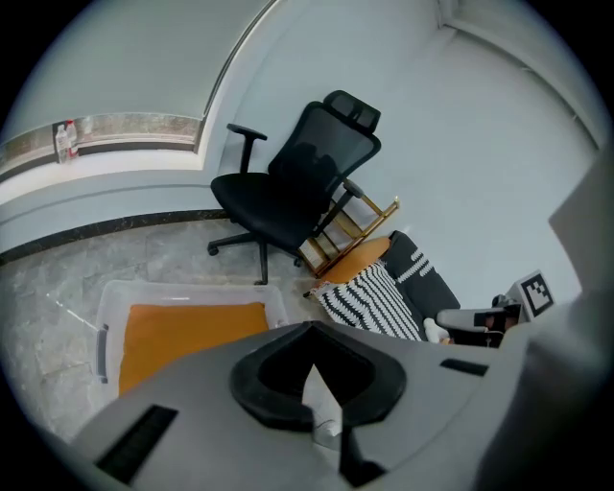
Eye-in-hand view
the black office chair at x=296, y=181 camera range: 32.5in.
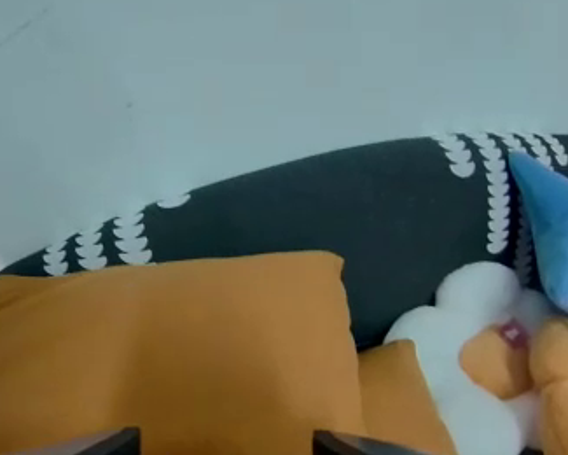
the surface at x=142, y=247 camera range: 12.0in.
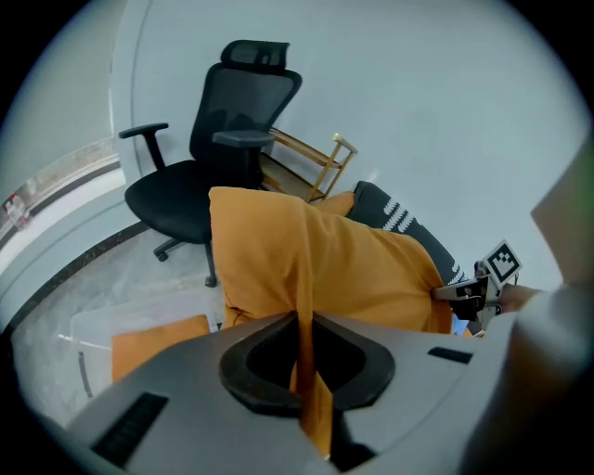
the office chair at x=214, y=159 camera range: 23.6in.
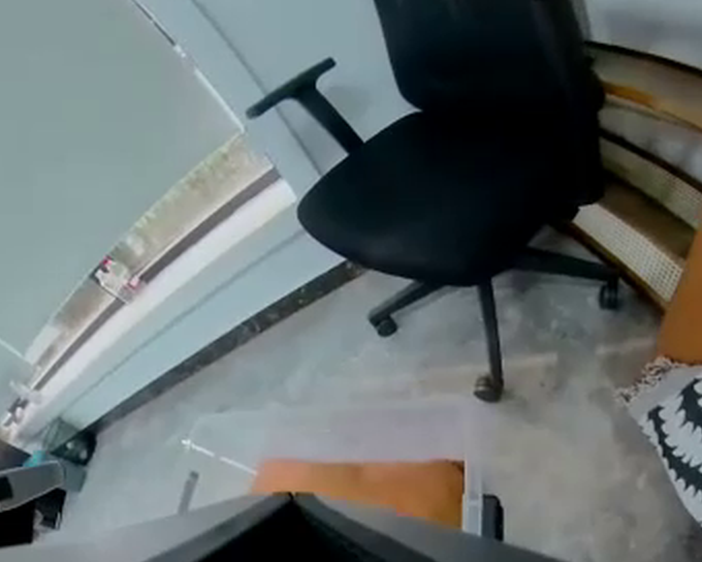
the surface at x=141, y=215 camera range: 39.0in.
